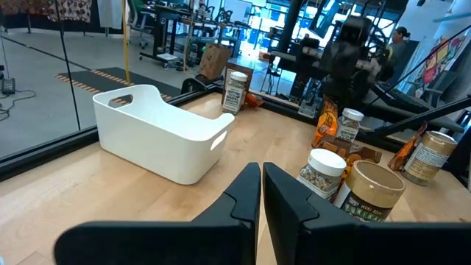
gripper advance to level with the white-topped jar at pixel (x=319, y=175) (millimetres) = 148
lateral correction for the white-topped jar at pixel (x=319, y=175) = right
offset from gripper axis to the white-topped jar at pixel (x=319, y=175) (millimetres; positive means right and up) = 85, -84
